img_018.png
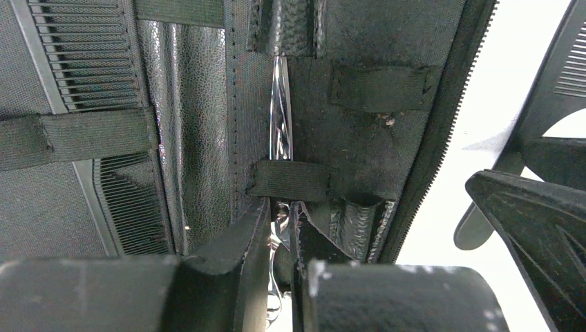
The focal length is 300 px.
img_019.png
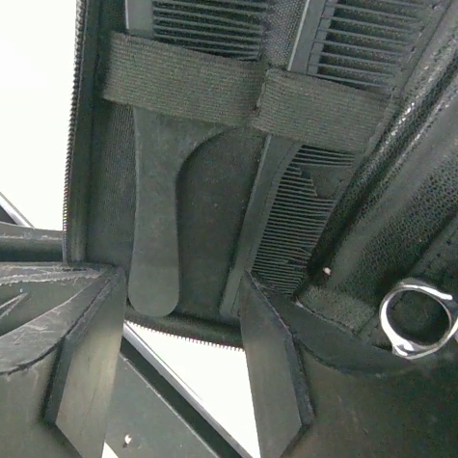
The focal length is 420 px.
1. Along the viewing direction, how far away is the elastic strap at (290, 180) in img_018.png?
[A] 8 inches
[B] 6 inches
[B]
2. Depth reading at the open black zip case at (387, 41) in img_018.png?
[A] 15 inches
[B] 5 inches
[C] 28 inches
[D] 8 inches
[B]
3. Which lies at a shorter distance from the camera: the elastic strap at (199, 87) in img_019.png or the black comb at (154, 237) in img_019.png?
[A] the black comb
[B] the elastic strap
[B]
